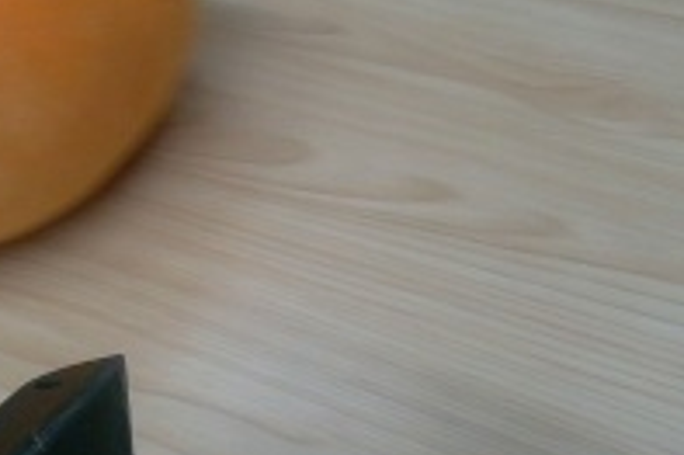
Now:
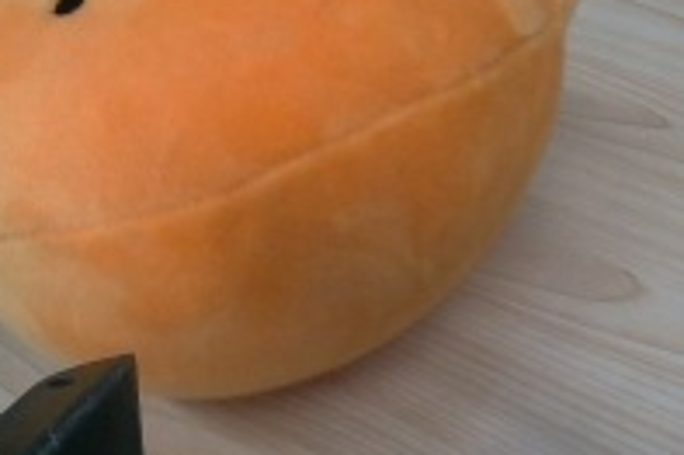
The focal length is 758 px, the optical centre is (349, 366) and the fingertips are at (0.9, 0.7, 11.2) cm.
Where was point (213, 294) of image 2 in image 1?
out of view
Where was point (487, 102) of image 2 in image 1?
out of view
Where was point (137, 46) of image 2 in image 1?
out of view
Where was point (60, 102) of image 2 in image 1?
out of view
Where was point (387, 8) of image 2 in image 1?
out of view
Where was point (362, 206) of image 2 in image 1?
out of view
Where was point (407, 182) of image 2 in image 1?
[23, 34]
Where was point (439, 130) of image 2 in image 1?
out of view
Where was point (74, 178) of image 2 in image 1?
out of view
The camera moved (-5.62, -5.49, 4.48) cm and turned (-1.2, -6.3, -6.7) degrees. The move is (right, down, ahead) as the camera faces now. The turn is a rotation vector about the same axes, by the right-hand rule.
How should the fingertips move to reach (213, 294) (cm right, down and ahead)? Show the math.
Match in image 1: out of view, so can't triangulate
Estimated depth ≈ 13.0 cm
Right of the camera = (x - centre x) × depth / focal length = (213 - 349) × 13.0 / 758 = -2.3 cm
Down from the camera = (y - centre y) × depth / focal length = (294 - 366) × 13.0 / 758 = -1.2 cm
From the fingertips = (right, down, depth) - fingertips = (-2.3, -1.2, 13.0) - (0.9, 0.7, 11.2) = (-3.2, -1.9, 1.8) cm
Would the fingertips close on that exact spot? no
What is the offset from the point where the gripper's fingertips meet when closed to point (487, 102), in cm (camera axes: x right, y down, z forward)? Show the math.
Match in image 1: out of view, so can't triangulate
Estimated depth ≈ 13.9 cm
Right of the camera = (x - centre x) × depth / focal length = (487 - 349) × 13.9 / 758 = 2.5 cm
Down from the camera = (y - centre y) × depth / focal length = (102 - 366) × 13.9 / 758 = -4.8 cm
From the fingertips = (right, down, depth) - fingertips = (2.5, -4.8, 13.9) - (0.9, 0.7, 11.2) = (1.6, -5.5, 2.7) cm
Would the fingertips close on that exact spot? no
